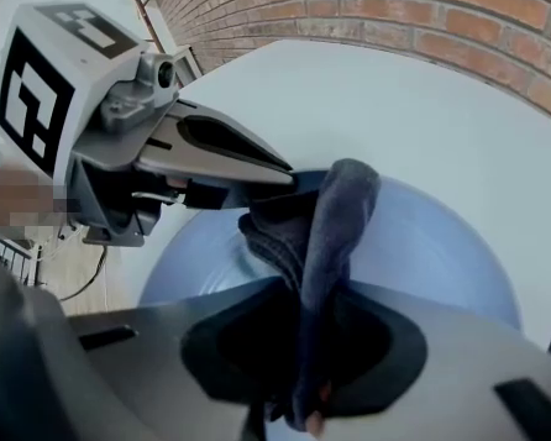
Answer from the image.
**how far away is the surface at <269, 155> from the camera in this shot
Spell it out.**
Fourteen centimetres

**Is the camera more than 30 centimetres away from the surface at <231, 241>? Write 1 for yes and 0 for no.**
0

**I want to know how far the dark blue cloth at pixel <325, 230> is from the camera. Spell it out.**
Nine centimetres

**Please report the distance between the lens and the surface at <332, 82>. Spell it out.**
Twenty-six centimetres

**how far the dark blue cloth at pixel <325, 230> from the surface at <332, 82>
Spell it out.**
Thirty centimetres

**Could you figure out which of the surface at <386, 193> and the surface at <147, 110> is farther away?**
The surface at <386, 193>

